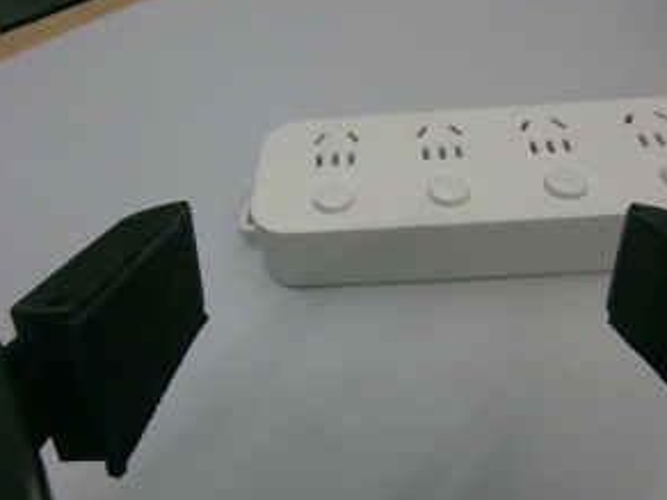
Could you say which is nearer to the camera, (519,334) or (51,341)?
(51,341)

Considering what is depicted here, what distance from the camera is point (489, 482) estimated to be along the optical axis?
140 mm

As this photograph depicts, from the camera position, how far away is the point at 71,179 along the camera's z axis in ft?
0.886

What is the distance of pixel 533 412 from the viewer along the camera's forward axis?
151 mm

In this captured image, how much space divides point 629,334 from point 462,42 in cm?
27.3

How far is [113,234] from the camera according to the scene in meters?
0.089

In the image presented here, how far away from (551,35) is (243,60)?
20.3 cm

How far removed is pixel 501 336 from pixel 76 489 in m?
0.145

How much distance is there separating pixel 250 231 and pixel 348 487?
11.2 cm

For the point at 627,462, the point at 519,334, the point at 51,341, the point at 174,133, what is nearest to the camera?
the point at 51,341

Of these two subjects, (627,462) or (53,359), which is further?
(627,462)

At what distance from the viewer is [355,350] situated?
176 millimetres

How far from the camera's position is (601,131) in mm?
190

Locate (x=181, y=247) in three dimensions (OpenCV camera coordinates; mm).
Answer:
(-28, 0, 95)

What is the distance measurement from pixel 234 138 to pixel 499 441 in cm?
20.5

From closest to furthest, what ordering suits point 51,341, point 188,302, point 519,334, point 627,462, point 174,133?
point 51,341 → point 188,302 → point 627,462 → point 519,334 → point 174,133

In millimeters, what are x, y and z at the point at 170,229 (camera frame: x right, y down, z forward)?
(-29, -4, 91)

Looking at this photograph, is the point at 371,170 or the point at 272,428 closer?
the point at 272,428

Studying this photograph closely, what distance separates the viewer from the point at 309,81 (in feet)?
1.010

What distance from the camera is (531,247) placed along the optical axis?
174 mm

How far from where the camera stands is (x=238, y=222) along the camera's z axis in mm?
229

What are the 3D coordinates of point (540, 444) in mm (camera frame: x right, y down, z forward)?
(62, 59, 144)

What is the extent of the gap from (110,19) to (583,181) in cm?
39.9
